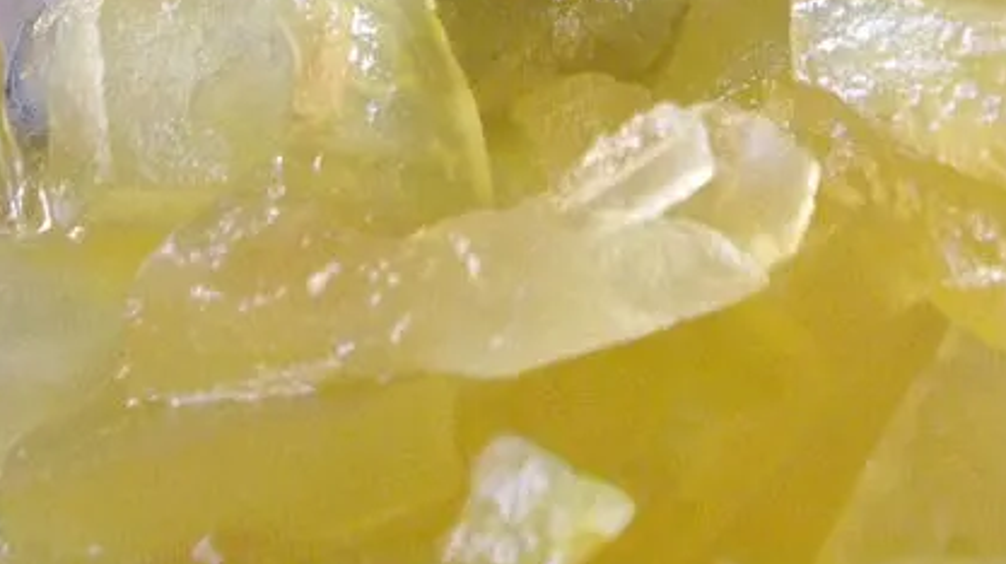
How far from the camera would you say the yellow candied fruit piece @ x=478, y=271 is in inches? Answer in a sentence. The estimated depth of the yellow candied fruit piece @ x=478, y=271 from the camera is 9.9 in.
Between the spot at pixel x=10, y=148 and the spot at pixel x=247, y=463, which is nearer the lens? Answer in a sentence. Depth-wise, of the spot at pixel x=247, y=463 and the spot at pixel x=10, y=148, the nearer is the spot at pixel x=247, y=463.
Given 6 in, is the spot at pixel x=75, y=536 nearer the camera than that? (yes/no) No.
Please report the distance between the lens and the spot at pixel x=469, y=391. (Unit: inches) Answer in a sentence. Relative to the camera, the spot at pixel x=469, y=391 sits at a depth of 10.0 in.
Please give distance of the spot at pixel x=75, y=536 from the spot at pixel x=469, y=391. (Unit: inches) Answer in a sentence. Going straight from the spot at pixel x=75, y=536 to the spot at pixel x=469, y=391 covers 1.2 in.
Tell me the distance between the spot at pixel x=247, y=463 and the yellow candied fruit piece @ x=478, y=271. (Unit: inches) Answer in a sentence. distance from the spot at pixel x=247, y=463 to the yellow candied fruit piece @ x=478, y=271 is roughly 0.8 in
